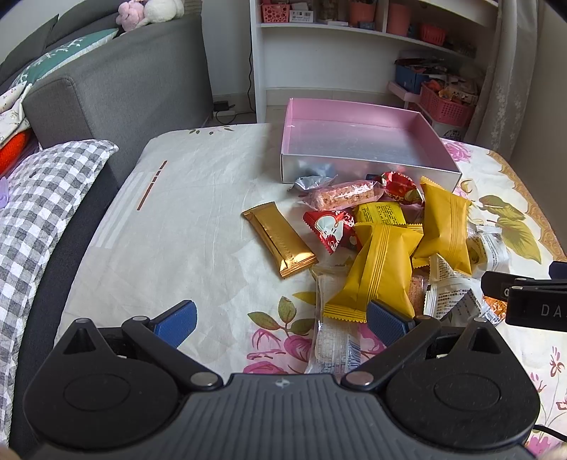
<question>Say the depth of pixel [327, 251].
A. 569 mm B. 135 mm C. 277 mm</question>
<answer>C. 277 mm</answer>
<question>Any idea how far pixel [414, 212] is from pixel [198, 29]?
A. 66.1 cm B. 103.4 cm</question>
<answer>B. 103.4 cm</answer>
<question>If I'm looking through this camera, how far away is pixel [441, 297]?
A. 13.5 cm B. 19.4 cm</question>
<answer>B. 19.4 cm</answer>
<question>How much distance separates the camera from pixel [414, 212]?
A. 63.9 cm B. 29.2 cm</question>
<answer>B. 29.2 cm</answer>
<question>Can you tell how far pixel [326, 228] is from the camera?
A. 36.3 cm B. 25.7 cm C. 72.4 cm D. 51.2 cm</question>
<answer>B. 25.7 cm</answer>
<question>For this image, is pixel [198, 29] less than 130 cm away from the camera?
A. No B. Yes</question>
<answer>B. Yes</answer>
